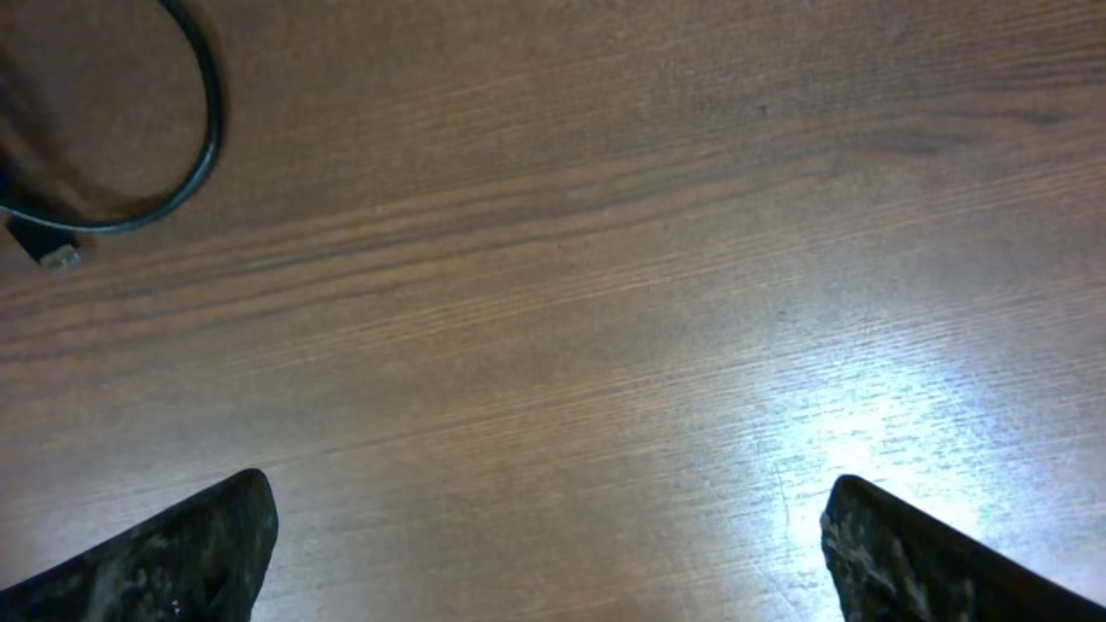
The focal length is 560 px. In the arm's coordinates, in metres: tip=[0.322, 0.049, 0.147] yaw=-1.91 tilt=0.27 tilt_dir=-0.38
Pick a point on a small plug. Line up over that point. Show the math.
Small plug: pixel (52, 244)
Going straight down, the gripper lands at: (545, 329)
Offset right in the picture ≈ -0.217 m
Offset up in the picture ≈ 0.037 m
Picture right, in the arm's axes = (cos(yaw), sin(yaw)) = (cos(-1.91), sin(-1.91)) = (-0.333, -0.943)
Picture up, in the arm's axes = (-sin(yaw), cos(yaw)) = (0.943, -0.333)
Move = offset right × picture right + offset up × picture up = -0.217 × (-0.333, -0.943) + 0.037 × (0.943, -0.333) = (0.107, 0.192) m
New position = tip + move = (0.322, 0.049) + (0.107, 0.192) = (0.429, 0.241) m
Length of the move = √(0.107² + 0.192²) = 0.220 m
Lined up before the move (within 0.02 m)? 0.220 ≥ 0.02, so no
